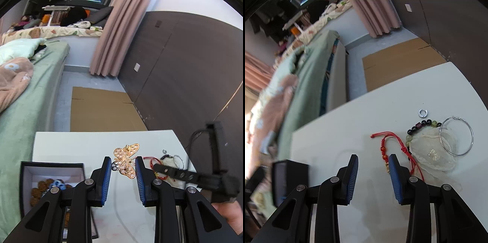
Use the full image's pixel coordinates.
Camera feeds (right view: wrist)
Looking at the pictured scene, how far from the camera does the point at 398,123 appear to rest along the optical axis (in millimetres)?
158

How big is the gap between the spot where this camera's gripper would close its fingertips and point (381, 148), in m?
0.030

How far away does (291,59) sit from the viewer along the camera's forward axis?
594mm

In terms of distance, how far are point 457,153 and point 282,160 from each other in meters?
0.289

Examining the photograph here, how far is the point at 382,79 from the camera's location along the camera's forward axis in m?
0.829

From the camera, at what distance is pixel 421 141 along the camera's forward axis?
131 mm

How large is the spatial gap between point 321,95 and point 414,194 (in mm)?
574

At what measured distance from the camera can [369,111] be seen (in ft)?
0.628

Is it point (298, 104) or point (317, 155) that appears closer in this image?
point (317, 155)

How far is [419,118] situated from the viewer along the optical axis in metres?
0.146

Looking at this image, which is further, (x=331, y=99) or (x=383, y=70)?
(x=383, y=70)

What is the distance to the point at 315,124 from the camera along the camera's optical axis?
9.96 inches

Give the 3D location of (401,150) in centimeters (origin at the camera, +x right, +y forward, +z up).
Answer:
(4.5, 14.1, -3.8)

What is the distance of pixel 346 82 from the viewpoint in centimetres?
103.0

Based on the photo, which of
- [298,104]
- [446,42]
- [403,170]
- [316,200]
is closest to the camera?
[316,200]

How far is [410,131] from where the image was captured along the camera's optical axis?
0.458ft

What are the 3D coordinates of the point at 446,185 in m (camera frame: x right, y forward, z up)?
(0.059, 0.060, -0.046)

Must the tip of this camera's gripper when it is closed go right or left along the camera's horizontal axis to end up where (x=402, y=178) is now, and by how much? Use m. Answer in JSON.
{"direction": "right", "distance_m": 0.019}

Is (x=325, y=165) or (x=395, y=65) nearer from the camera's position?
(x=325, y=165)

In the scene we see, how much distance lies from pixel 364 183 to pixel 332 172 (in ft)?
0.212

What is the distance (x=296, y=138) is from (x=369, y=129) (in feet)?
0.761

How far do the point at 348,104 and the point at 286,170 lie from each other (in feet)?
0.576

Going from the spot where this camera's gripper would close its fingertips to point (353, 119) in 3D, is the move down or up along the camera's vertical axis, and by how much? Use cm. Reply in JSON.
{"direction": "up", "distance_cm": 4.8}

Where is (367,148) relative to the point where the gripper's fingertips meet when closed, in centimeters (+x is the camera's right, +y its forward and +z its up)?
(-0.6, 4.0, 0.6)

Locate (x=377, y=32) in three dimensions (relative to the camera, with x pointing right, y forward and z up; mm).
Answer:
(118, 1073, 1076)

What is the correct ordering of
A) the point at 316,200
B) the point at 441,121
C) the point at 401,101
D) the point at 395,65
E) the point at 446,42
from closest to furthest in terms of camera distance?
the point at 316,200, the point at 441,121, the point at 401,101, the point at 446,42, the point at 395,65

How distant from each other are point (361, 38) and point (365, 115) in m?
1.525
